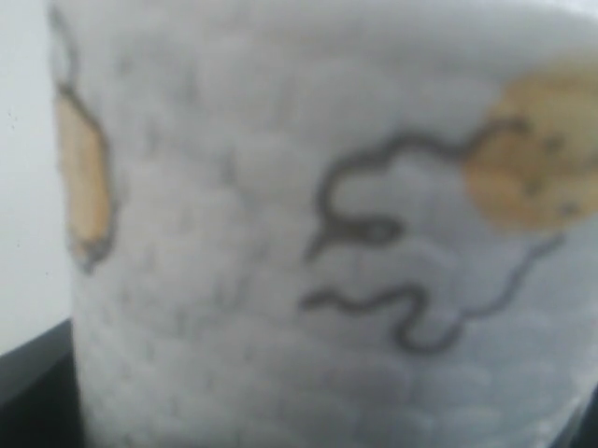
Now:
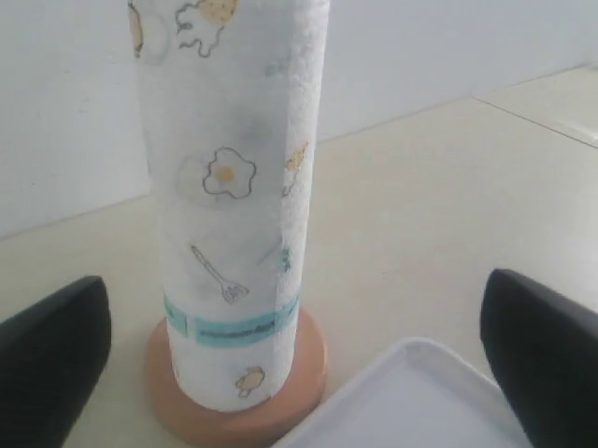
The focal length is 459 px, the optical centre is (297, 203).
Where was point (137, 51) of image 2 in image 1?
moved
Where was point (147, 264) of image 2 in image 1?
out of view
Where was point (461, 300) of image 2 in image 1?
out of view
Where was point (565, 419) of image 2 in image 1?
on the gripper
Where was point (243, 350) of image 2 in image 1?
out of view
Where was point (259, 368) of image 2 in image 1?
out of view
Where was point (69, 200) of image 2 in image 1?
out of view
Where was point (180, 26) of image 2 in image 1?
moved
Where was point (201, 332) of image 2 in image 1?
out of view
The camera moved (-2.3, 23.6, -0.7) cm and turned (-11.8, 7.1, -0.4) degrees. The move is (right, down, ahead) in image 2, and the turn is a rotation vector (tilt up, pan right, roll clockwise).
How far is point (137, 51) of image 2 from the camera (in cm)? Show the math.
Same point in image 1: it moved, so can't triangulate
Depth by eye ~ 18.1 cm
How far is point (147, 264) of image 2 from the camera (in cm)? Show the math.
Same point in image 1: out of view, so can't triangulate
Depth by eye ~ 41.8 cm
